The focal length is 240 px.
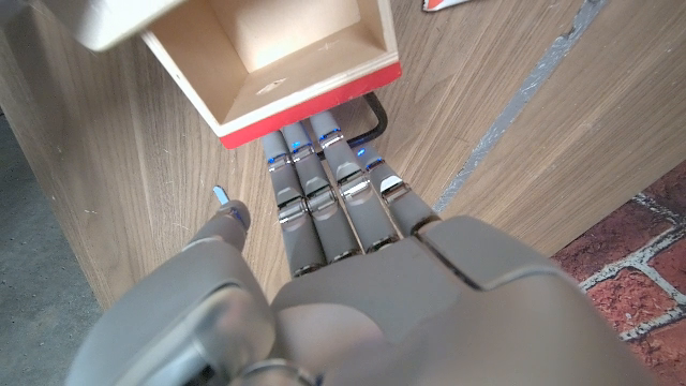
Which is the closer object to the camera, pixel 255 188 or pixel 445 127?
pixel 445 127

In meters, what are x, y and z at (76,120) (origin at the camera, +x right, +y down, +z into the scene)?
(-0.258, -0.071, 0.237)

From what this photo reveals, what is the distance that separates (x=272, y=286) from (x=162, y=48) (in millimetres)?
384

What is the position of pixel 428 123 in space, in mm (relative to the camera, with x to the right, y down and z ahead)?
(96, -73, 255)

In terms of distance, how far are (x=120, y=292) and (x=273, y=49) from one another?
0.477 meters

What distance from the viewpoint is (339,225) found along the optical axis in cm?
10.0

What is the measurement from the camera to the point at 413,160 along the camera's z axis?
0.283 m

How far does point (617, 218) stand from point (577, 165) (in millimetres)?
140

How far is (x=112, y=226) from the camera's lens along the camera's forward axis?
328 millimetres

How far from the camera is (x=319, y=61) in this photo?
155mm

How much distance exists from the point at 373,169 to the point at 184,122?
0.217m

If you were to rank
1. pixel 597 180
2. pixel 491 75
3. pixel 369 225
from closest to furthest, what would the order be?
pixel 369 225, pixel 491 75, pixel 597 180

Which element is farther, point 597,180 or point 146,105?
point 597,180

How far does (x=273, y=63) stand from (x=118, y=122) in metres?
0.176

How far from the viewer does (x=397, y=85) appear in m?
0.229

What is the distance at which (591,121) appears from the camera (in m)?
0.265

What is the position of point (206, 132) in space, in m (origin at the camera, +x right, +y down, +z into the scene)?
(-0.137, -0.064, 0.250)

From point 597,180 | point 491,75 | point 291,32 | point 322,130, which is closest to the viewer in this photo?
point 322,130

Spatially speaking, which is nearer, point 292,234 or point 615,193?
point 292,234

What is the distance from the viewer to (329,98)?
0.136 m

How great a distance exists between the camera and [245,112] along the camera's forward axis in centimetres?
14.2

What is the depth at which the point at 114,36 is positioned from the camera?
104 millimetres

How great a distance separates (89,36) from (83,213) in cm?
31.6
